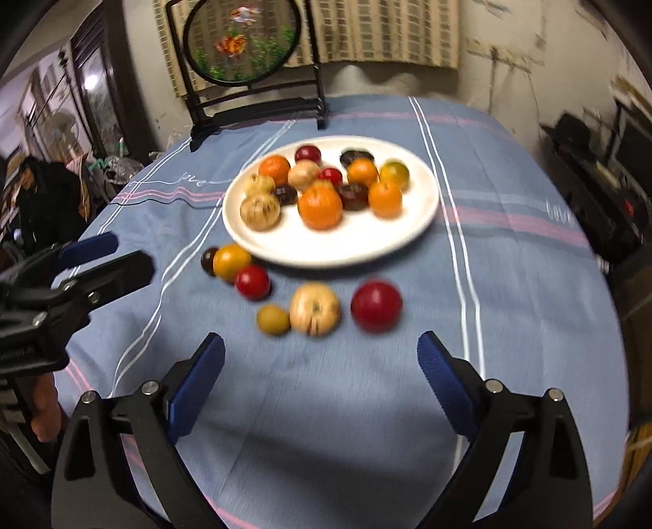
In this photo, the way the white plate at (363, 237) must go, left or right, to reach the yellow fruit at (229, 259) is left.
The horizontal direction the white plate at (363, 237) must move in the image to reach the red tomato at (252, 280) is left.
